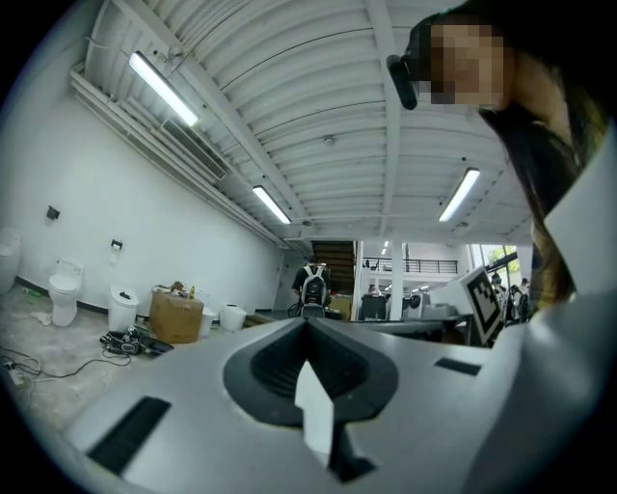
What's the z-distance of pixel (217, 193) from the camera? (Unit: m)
2.316 m or so.
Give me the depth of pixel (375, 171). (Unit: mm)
Close to 1832 mm.
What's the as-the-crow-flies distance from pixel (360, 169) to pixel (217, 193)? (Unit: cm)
Close to 244.2 cm.
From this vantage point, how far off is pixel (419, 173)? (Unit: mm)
1623 mm or so.
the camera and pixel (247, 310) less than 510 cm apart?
yep
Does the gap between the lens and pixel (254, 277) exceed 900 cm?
nope
